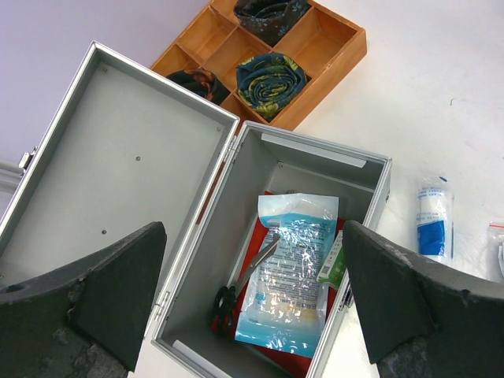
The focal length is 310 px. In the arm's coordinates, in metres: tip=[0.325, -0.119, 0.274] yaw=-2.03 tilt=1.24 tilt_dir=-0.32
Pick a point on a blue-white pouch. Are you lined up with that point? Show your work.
Blue-white pouch: at (291, 279)
Going straight down, the gripper lands at: (325, 262)
Gap right in the image ≈ -0.038 m
Gap up in the image ≈ -0.015 m
Image right, in the arm's axes = (cos(yaw), sin(yaw)) = (cos(-2.03), sin(-2.03)) = (-0.443, -0.896)
Image up, in the arm's axes = (-sin(yaw), cos(yaw)) = (0.896, -0.443)
Move = gap right * image right + gap up * image up = -0.038 * (-0.443, -0.896) + (-0.015) * (0.896, -0.443) = (0.003, 0.041) m
New position = tip + move = (0.325, -0.119) + (0.003, 0.041) = (0.328, -0.078) m
Distance to move = sqrt(0.003^2 + 0.041^2) = 0.041 m
Lined up (within 0.02 m)? 0.041 >= 0.02, so no
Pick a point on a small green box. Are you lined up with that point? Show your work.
Small green box: at (335, 261)
Going straight down, the gripper lands at: (325, 262)
Gap right in the image ≈ 0.011 m
Gap up in the image ≈ 0.001 m
Image right, in the arm's axes = (cos(yaw), sin(yaw)) = (cos(-2.03), sin(-2.03)) = (-0.443, -0.896)
Image up, in the arm's axes = (-sin(yaw), cos(yaw)) = (0.896, -0.443)
Move = gap right * image right + gap up * image up = 0.011 * (-0.443, -0.896) + 0.001 * (0.896, -0.443) = (-0.004, -0.010) m
New position = tip + move = (0.325, -0.119) + (-0.004, -0.010) = (0.321, -0.129) m
Distance to move = sqrt((-0.004)^2 + (-0.010)^2) = 0.011 m
Lined up (within 0.02 m)? 0.011 < 0.02, so yes
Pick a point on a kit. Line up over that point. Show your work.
Kit: at (315, 153)
Going straight down, the gripper lands at: (325, 262)
Gap right in the image ≈ 0.008 m (measured in the arm's xy plane; from this camera angle, the point appears left of the landing spot)
Gap up in the image ≈ 0.101 m
Image right, in the arm's axes = (cos(yaw), sin(yaw)) = (cos(-2.03), sin(-2.03)) = (-0.443, -0.896)
Image up, in the arm's axes = (-sin(yaw), cos(yaw)) = (0.896, -0.443)
Move = gap right * image right + gap up * image up = 0.008 * (-0.443, -0.896) + 0.101 * (0.896, -0.443) = (0.087, -0.052) m
New position = tip + move = (0.325, -0.119) + (0.087, -0.052) = (0.412, -0.171) m
Distance to move = sqrt(0.087^2 + (-0.052)^2) = 0.101 m
Lined up before the move (within 0.02 m)? 0.101 >= 0.02, so no
